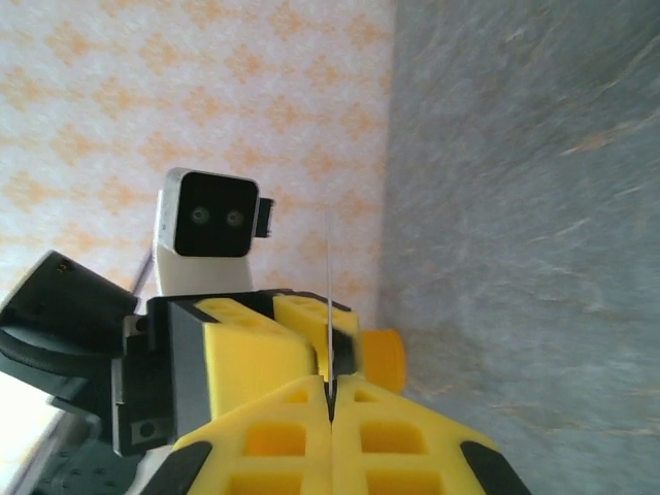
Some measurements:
Along the viewing direction, how far away is pixel x=306, y=403? (in centimeters)
7.7 cm
What depth does the camera see pixel x=105, y=366 at? (in centimeters)
23.2 cm
For this image, determine the depth of pixel x=208, y=27. (in centimeters)
59.9 cm
